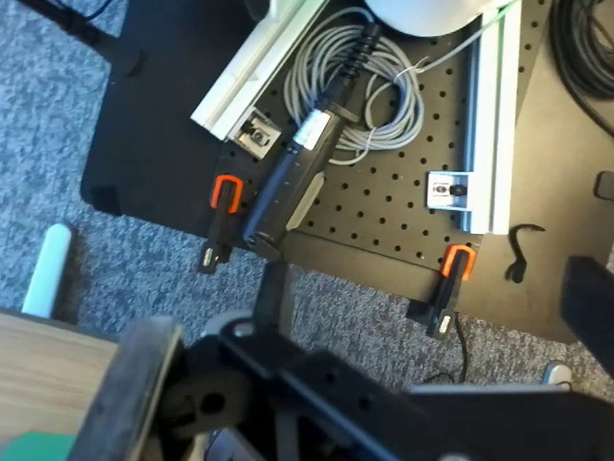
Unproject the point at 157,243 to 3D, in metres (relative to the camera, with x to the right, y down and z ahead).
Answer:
(-0.393, 0.035, 1.349)

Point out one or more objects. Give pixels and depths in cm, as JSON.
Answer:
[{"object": "black table", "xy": [154, 143], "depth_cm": 56.2}]

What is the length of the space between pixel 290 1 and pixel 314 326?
0.98m

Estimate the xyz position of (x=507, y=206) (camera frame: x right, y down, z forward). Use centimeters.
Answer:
(20.9, -2.5, 51.2)

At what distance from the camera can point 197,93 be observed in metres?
0.55

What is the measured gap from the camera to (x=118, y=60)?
0.54 m

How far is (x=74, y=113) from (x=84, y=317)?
1.749 ft

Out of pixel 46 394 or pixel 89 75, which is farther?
pixel 89 75

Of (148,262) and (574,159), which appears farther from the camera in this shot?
(148,262)

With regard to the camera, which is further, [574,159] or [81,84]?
[81,84]

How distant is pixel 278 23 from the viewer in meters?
0.51

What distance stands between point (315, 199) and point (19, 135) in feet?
3.54

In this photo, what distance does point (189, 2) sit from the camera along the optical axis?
0.55 m

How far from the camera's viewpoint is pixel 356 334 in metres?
1.36

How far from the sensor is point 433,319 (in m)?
0.54

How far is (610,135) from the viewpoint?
0.55m

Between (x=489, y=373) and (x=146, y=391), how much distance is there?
1.45 meters

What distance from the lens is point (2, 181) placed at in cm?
133.5
